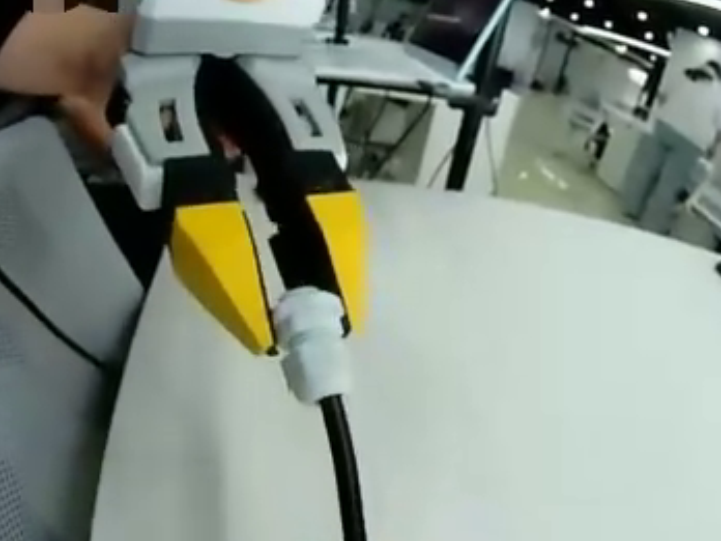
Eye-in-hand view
Which one's further back, the surface at (117, 488) or the surface at (574, 461)? Answer in JSON.
Answer:
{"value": "surface at (574, 461)"}
i need the depth for the surface at (541, 187)
Measure in millimetres. Answer in JSON.
Answer:
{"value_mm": 3240}
Find the distance between the surface at (541, 187) and the surface at (541, 158). Measure in millimetres. Answer in JSON.
Answer:
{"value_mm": 865}
